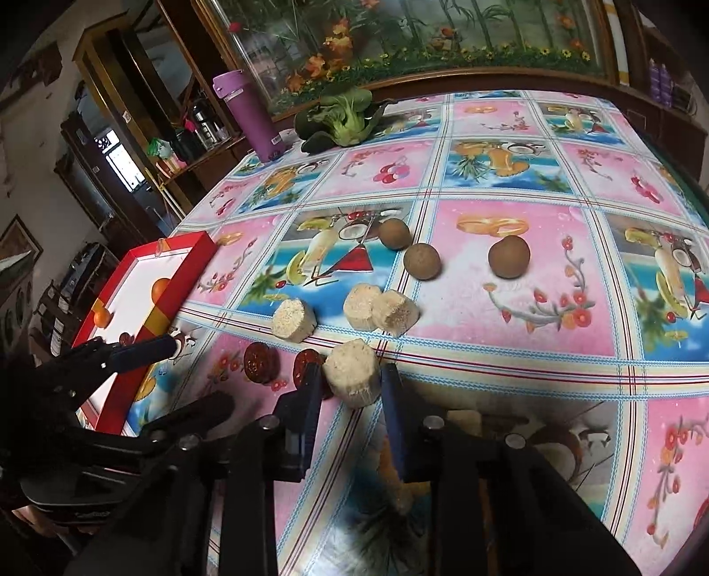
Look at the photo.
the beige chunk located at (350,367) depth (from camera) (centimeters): 11.4
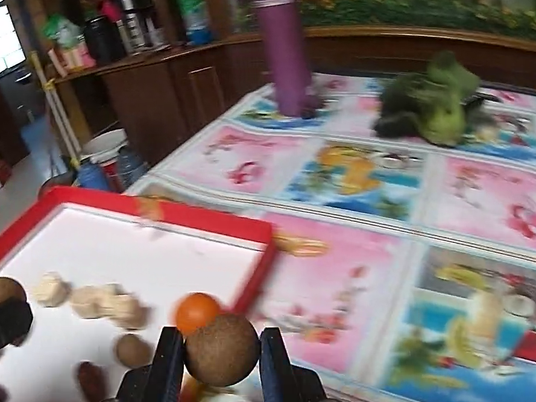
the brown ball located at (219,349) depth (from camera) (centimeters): 11.1
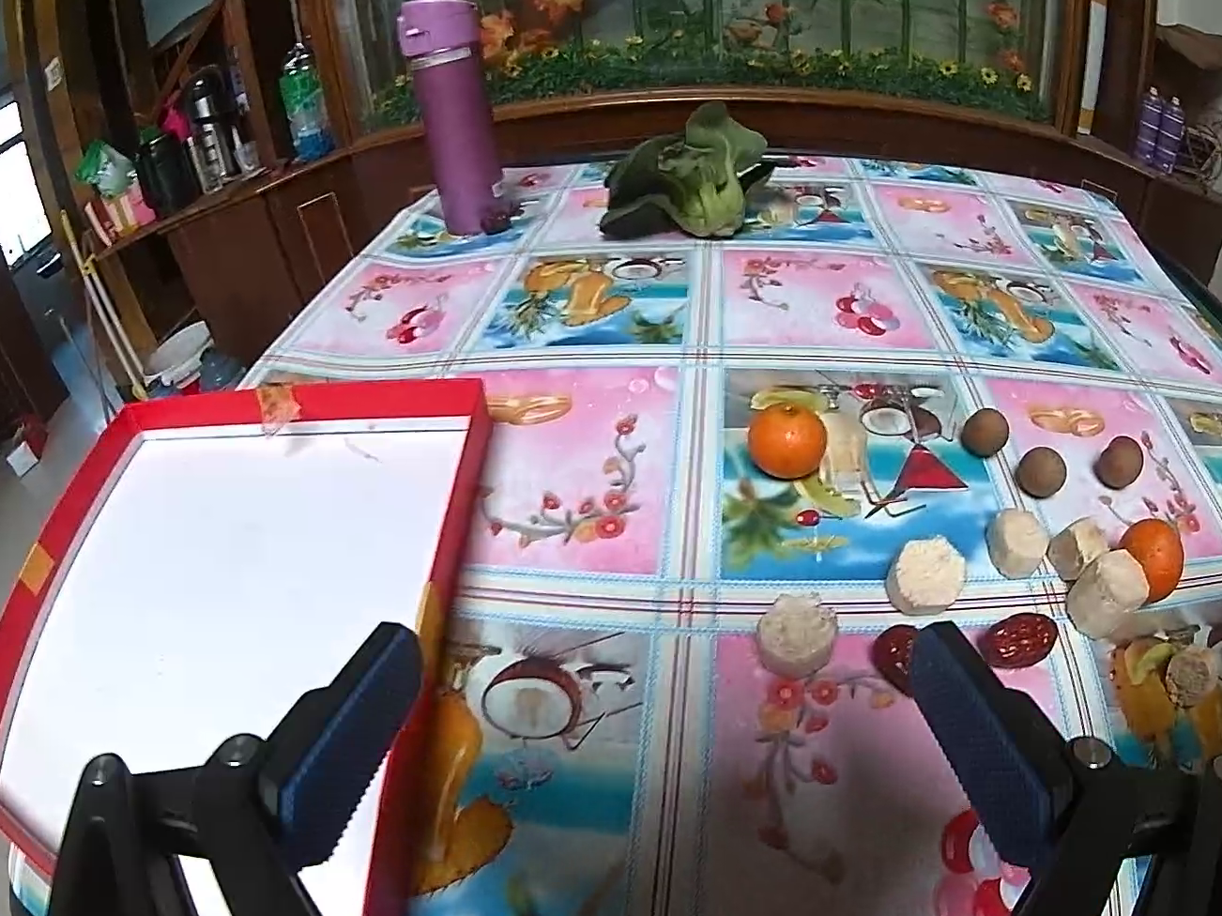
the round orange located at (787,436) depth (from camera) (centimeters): 21.8
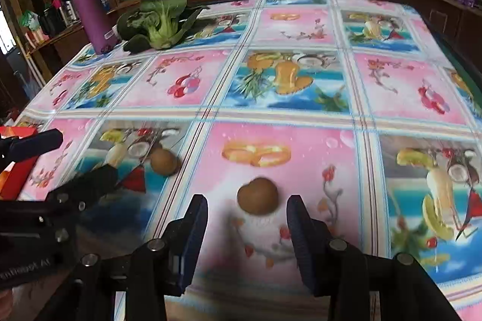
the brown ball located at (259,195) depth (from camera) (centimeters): 13.2
